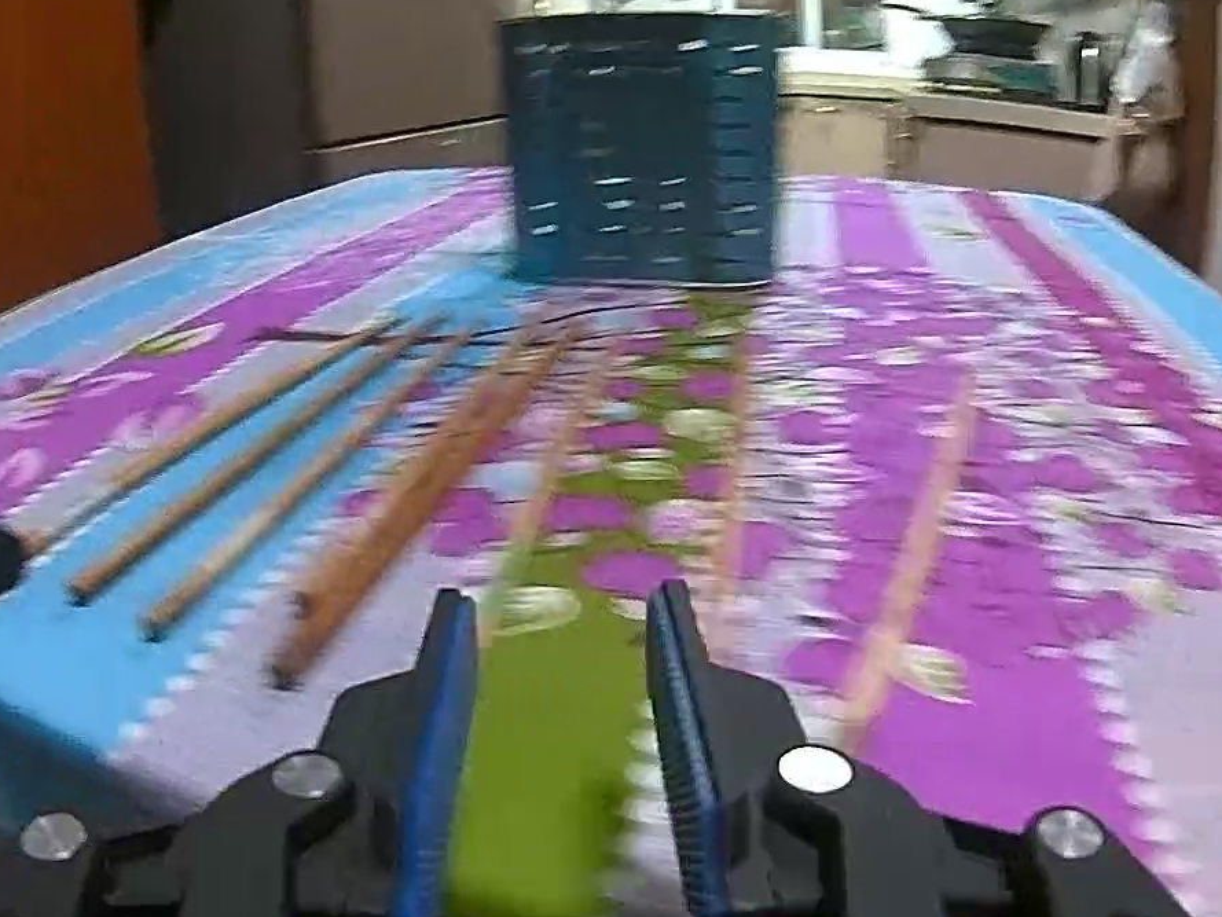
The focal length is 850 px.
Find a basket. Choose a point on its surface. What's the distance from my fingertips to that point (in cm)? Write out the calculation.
Where the fingertips would meet: pixel (569, 646), depth ≈ 12.9 cm
Basket: pixel (638, 121), depth ≈ 39.1 cm
Ahead = object depth - fingertip depth = 39.1 - 12.9 = 26.2 cm
Right of the fingertips ≈ 3.6 cm
Down from the fingertips ≈ -17.8 cm
Distance = √(ahead² + right² + down²) = √(26.2² + 3.6² + (-17.8)²) = 31.9 cm
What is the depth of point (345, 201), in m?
0.743
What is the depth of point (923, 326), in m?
0.356
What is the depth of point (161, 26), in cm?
107.7
